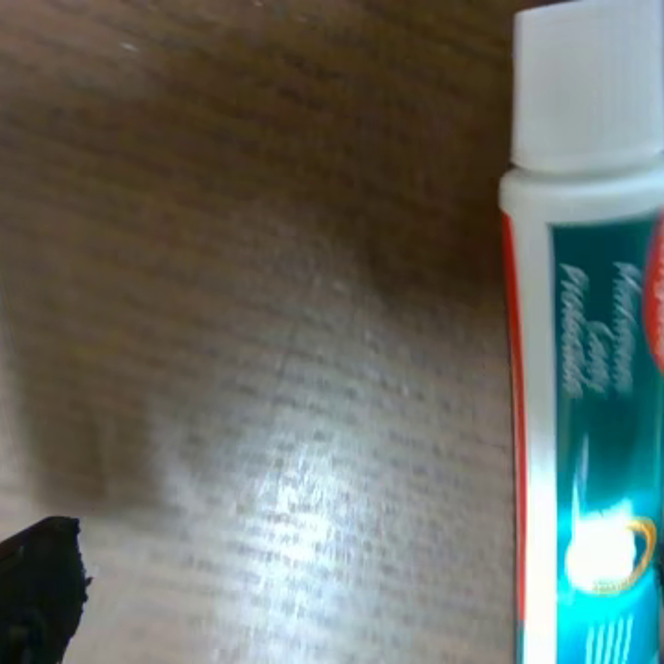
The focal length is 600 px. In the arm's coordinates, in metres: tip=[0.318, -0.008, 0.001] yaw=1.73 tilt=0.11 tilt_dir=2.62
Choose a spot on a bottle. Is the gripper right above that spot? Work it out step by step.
Bottle: pixel (594, 185)
Going straight down, the gripper lands at: (349, 499)
Gap right in the picture ≈ 0.027 m
Gap up in the picture ≈ 0.057 m
Picture right, in the arm's axes = (cos(yaw), sin(yaw)) = (cos(1.73), sin(1.73)) = (-0.159, 0.987)
Picture up, in the arm's axes = (-sin(yaw), cos(yaw)) = (-0.987, -0.159)
Move = gap right · picture right + gap up · picture up = 0.027 · (-0.159, 0.987) + 0.057 · (-0.987, -0.159) = (-0.061, 0.018) m
Goal = tip + move = (0.318, -0.008) + (-0.061, 0.018) = (0.257, 0.010) m
Distance to move = √((-0.061)² + 0.018²) = 0.064 m
Lined up (within 0.02 m)? 0.064 ≥ 0.02, so no
